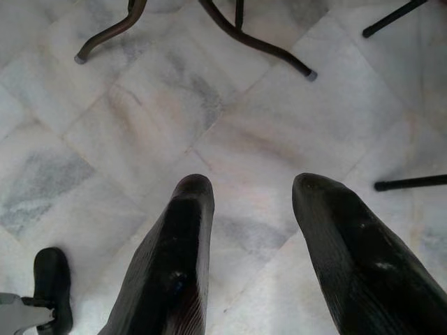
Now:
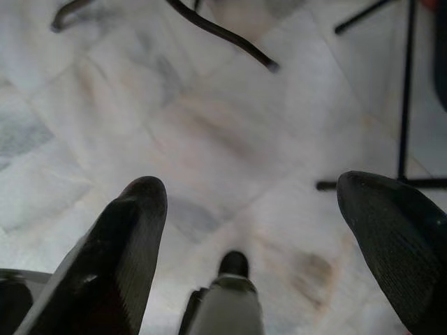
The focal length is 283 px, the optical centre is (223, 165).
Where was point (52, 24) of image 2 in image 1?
[78, 56]
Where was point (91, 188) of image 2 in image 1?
[145, 220]
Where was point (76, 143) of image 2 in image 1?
[121, 174]
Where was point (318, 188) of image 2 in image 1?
[377, 189]
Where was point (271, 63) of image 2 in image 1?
[310, 71]
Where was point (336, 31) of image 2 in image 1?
[364, 34]
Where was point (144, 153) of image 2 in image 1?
hidden
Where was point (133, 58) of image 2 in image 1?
[167, 81]
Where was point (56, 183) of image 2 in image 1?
[106, 219]
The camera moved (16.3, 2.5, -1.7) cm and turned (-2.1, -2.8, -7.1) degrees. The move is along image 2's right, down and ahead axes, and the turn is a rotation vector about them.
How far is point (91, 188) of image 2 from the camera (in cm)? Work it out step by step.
Same point in image 1: (145, 220)
Lens distortion: small
Without the rotation = (145, 220) rotated by (2.1, 2.8, 7.1) degrees = (155, 200)
Parallax in x = 155 - 91 = 64 px
Pixels from centre = 155 - 223 = -68 px
Depth = (focal length * move right - pixels from centre * move ahead) / parallax = (283 * 16.3 - (-68) * (-1.7)) / 64 = (4612.9 - 115.6) / 64 = 4497.3 / 64 = 70.3 cm
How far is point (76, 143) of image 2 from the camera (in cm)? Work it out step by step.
Same point in image 1: (121, 174)
Lens distortion: small
Without the rotation = (121, 174) rotated by (2.1, 2.8, 7.1) degrees = (137, 152)
Parallax in x = 137 - 76 = 61 px
Pixels from centre = 137 - 223 = -86 px
Depth = (focal length * move right - pixels from centre * move ahead) / parallax = (283 * 16.3 - (-86) * (-1.7)) / 61 = (4612.9 - 146.2) / 61 = 4466.7 / 61 = 73.2 cm
